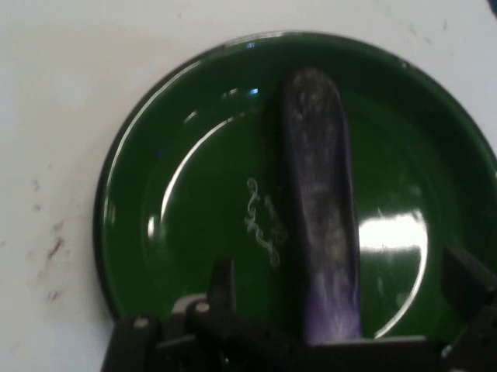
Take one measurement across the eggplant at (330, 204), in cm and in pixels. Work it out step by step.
Physical size ≈ 3.4 cm
Edge pixels: (293, 208), (354, 202)
Size in pixels = √((354 - 293)² + (208 - 202)²) = 61 px
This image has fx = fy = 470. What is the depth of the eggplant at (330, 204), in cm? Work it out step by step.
Distance from the camera = focal length · physical size / size in pixels = 470 · 3.4 / 61 = 26.2 cm
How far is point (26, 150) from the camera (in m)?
0.284
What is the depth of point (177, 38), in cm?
31.9
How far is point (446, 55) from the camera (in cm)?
33.0
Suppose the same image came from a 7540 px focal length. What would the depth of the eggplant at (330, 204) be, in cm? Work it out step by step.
Distance from the camera = focal length · physical size / size in pixels = 7540 · 3.4 / 61 = 420.3 cm
